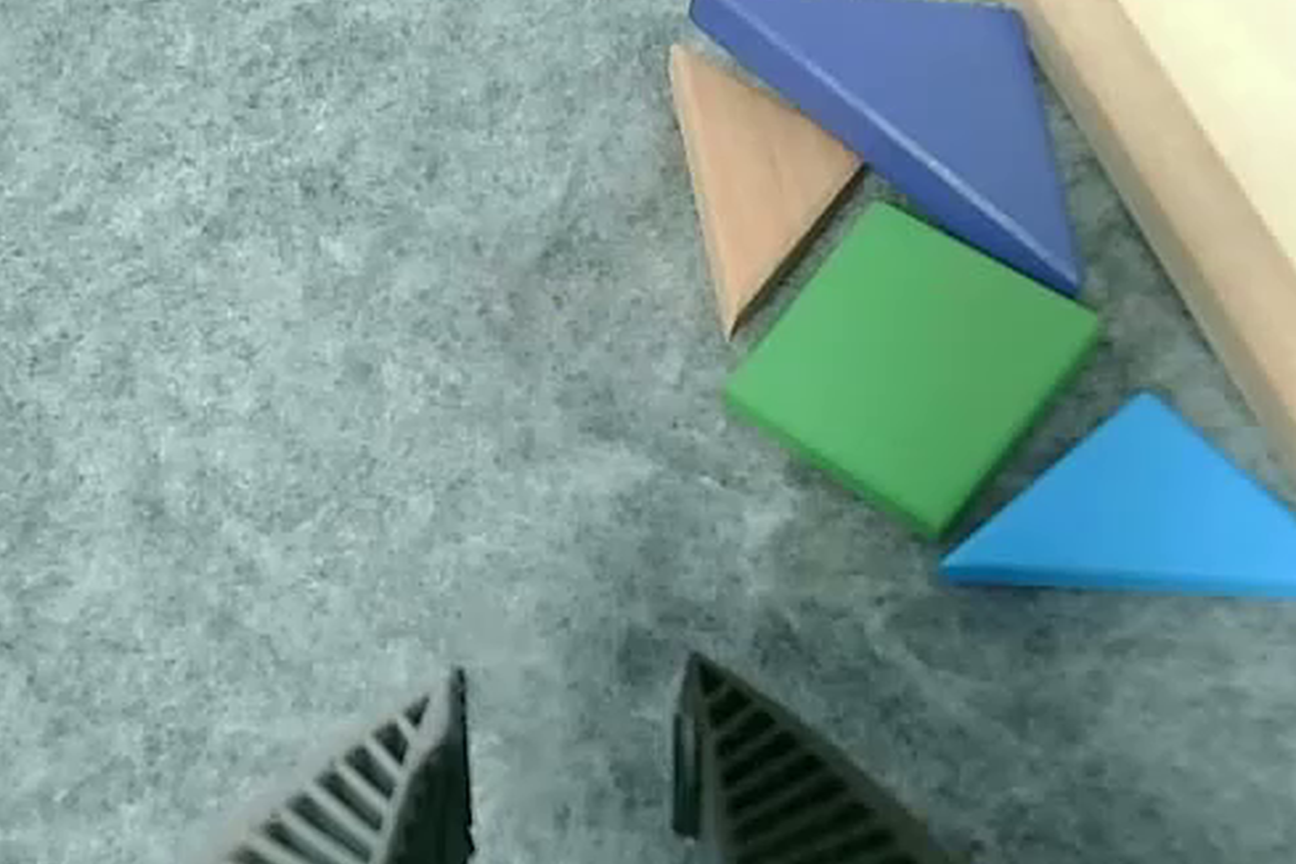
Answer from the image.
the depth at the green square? 14.9 centimeters
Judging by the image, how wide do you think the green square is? 3.2 centimeters
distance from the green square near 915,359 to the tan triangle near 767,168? 3.6 centimeters
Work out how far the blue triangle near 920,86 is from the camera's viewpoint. 15.9 centimeters
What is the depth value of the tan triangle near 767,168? 16.5 centimeters
